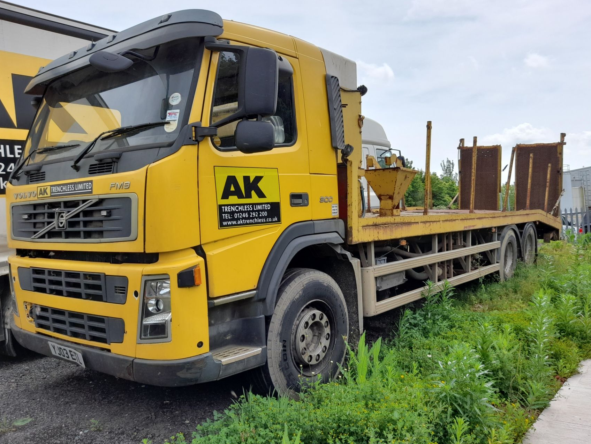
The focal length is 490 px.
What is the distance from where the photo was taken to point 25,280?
12.1 ft

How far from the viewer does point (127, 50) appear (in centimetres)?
326

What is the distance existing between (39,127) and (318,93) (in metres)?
2.30

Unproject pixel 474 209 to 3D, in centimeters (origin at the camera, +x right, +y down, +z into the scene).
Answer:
(349, -25, 949)

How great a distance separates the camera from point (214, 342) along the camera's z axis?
10.5ft

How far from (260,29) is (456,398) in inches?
115

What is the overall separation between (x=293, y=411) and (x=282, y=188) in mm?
1549

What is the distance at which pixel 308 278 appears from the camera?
3793 millimetres

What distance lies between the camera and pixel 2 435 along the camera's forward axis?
11.1 ft

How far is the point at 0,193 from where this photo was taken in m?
4.73

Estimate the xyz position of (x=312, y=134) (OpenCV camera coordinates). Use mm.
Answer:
(143, -714, 3982)

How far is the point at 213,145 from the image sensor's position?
3.19 m

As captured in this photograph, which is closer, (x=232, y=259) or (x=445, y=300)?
(x=232, y=259)

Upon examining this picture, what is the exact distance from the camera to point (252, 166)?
11.2 ft

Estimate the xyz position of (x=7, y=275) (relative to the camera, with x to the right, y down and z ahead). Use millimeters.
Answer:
(-2766, 513, 4757)

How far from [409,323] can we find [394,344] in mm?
379

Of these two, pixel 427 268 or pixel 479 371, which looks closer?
pixel 479 371

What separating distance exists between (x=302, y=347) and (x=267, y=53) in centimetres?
210

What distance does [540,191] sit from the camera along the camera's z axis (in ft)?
32.9

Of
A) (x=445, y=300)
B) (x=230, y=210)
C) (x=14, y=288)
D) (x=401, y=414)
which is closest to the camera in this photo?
(x=401, y=414)

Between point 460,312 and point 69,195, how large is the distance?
4.38 m

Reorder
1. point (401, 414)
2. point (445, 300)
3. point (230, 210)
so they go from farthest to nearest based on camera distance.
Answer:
point (445, 300) > point (230, 210) > point (401, 414)
